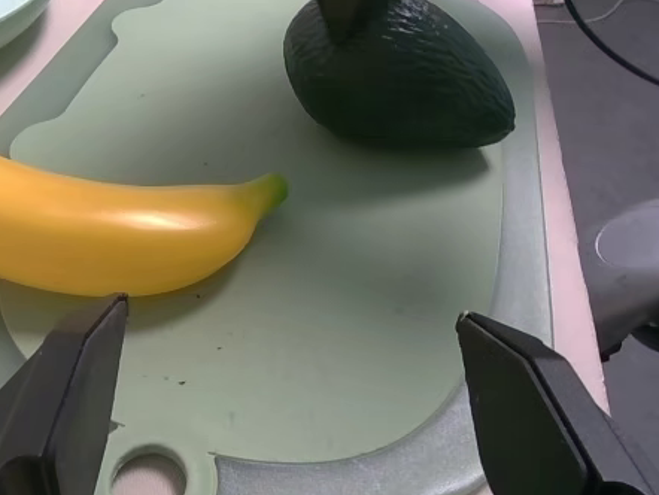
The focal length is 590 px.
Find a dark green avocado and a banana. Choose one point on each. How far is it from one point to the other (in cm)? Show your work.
Dark green avocado: pixel (412, 81), depth ≈ 21.3 cm
Banana: pixel (33, 227), depth ≈ 16.6 cm
Difference across the image ≈ 13.5 cm
Depth difference = 21.3 − 16.6 = 4.7 cm
Total distance = √(difference across the image² + depth difference²) = √(13.5² + 4.7²) = 14.3 cm
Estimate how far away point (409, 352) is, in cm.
18.1
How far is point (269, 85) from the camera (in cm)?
26.4
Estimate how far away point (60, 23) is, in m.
0.285
